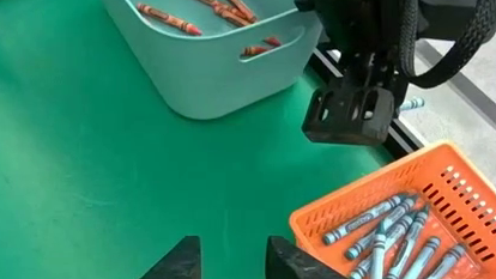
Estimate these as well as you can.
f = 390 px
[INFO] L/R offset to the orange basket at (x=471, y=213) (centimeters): 20.1 to the right
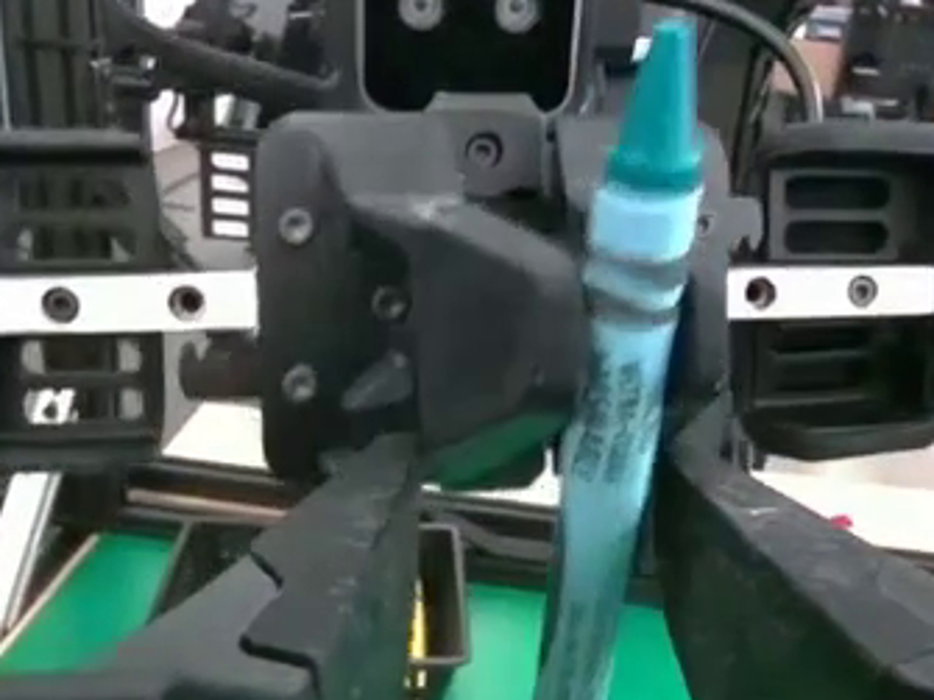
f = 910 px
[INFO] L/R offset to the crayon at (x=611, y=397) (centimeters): 0.4 to the right
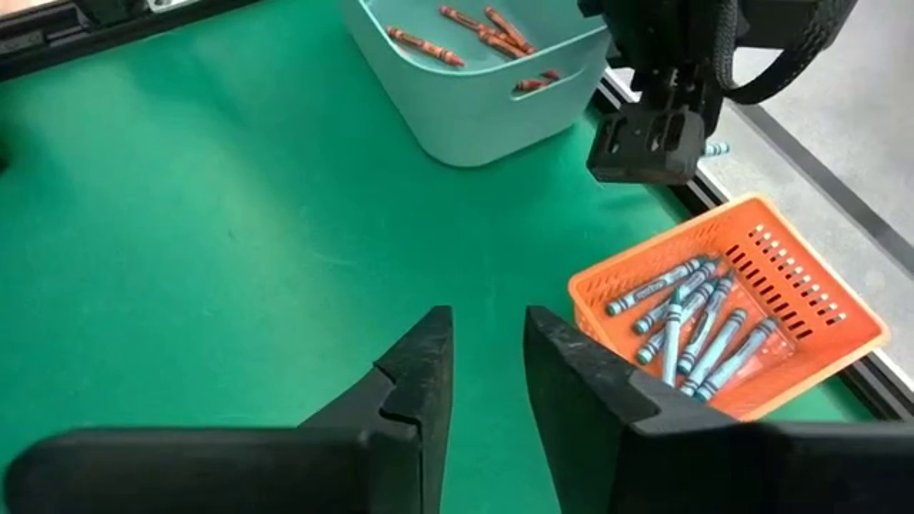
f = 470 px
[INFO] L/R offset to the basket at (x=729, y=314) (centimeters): 18.2 to the right
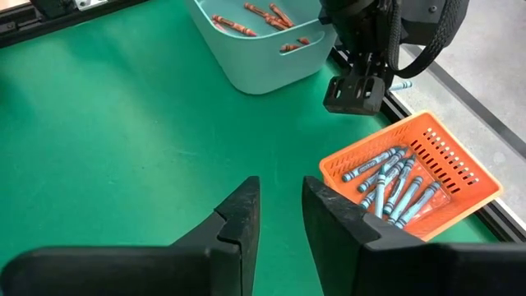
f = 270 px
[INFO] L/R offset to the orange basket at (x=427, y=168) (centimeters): 19.5 to the right
